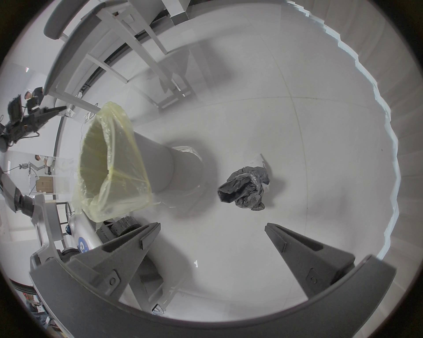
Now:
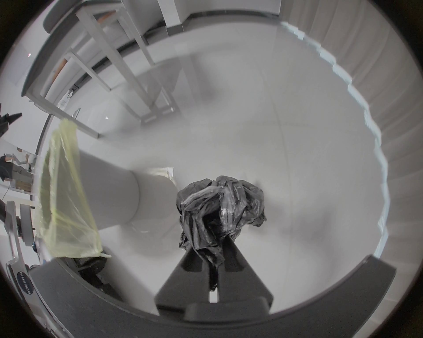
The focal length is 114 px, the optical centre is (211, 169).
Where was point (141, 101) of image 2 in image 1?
[163, 86]
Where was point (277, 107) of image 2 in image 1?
[287, 82]
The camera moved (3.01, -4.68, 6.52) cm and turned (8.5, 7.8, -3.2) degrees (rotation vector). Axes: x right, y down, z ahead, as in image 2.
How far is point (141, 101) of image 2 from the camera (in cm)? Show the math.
Match in image 1: (163, 86)
Lens distortion: too large to triangulate
Estimated depth ≈ 39.6 cm
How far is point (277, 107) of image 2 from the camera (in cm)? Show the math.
Match in image 1: (287, 82)
Lens distortion: too large to triangulate
Estimated depth ≈ 31.1 cm
